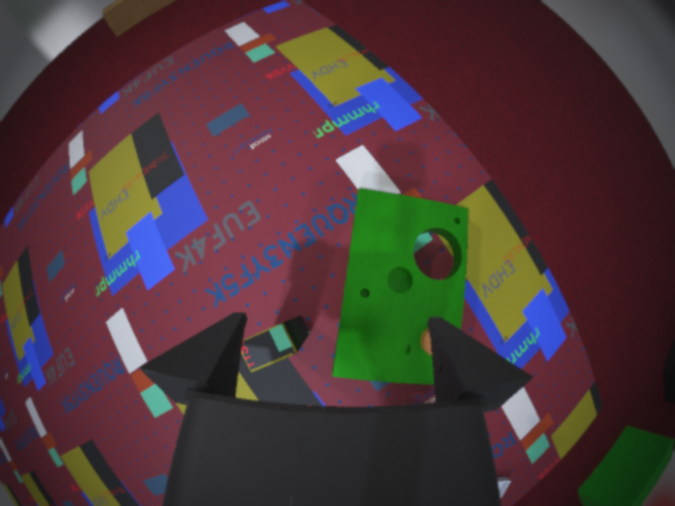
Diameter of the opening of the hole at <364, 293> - 0.4 inches
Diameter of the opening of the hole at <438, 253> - 2.1 inches
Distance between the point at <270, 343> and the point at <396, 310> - 5.3 inches
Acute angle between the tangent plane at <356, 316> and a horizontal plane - 0 deg
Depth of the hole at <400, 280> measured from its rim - 0.5 inches
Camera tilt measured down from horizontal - 79 deg
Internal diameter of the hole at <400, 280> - 1.0 inches
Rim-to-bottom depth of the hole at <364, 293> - 0.6 inches
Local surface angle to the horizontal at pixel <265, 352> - 0 deg
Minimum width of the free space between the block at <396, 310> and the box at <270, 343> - 1.1 inches
